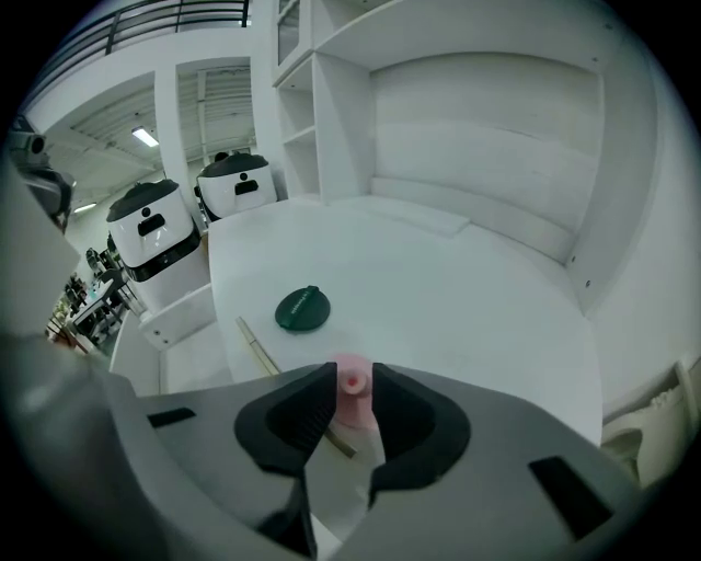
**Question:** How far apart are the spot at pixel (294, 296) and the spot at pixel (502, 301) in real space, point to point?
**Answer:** It comes to 248 mm.

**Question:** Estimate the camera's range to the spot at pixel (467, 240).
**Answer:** 302 mm from the camera.

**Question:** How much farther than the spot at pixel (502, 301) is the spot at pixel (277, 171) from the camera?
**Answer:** The spot at pixel (277, 171) is 1023 mm farther back.

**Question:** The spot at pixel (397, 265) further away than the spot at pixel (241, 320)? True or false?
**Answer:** True.

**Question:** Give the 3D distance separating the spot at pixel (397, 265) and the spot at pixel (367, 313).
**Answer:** ~98 mm

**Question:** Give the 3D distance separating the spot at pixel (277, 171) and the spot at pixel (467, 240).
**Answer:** ~1523 mm

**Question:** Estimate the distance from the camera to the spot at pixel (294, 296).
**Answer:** I'd estimate 164 mm.

